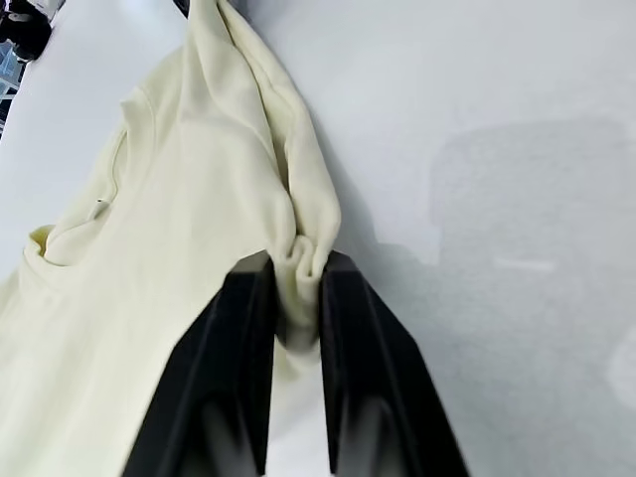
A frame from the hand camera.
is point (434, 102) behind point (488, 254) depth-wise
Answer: yes
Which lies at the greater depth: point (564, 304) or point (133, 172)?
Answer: point (133, 172)
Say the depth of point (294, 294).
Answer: approximately 81 mm
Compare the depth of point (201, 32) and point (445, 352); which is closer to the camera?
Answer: point (445, 352)
